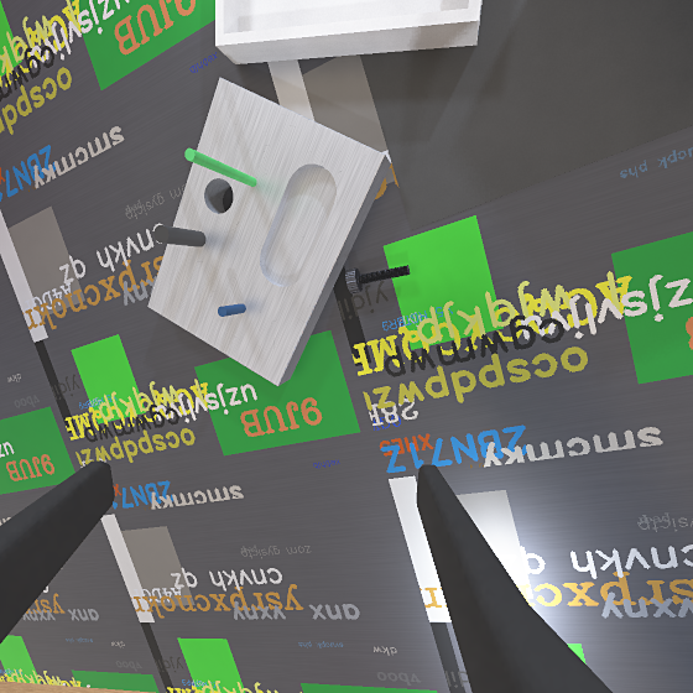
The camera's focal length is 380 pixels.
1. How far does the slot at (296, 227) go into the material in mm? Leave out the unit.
6
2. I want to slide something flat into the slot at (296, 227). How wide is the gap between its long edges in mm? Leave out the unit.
30
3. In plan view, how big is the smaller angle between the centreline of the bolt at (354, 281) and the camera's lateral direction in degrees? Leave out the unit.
11
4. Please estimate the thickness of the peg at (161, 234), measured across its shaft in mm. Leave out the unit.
10
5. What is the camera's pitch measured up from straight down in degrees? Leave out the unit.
20
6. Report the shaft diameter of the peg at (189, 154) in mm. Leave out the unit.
5
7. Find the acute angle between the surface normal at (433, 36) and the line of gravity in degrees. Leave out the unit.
90
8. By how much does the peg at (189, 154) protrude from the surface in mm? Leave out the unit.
55
